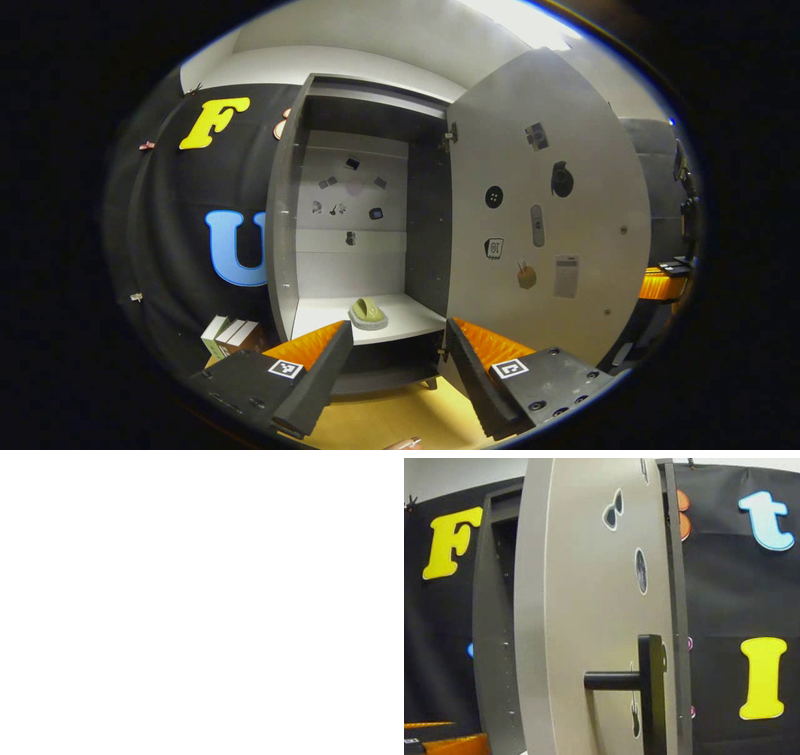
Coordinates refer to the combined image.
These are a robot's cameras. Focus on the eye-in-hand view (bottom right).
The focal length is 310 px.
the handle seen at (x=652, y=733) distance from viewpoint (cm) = 11.8
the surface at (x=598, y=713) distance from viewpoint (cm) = 15.1
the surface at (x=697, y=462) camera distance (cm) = 110.5
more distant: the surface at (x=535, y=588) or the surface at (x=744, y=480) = surface at (x=744, y=480)
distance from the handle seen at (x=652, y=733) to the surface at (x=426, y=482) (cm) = 175.9
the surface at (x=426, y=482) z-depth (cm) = 131.0
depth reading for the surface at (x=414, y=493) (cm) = 130.6
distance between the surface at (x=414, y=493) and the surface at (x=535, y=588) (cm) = 169.8
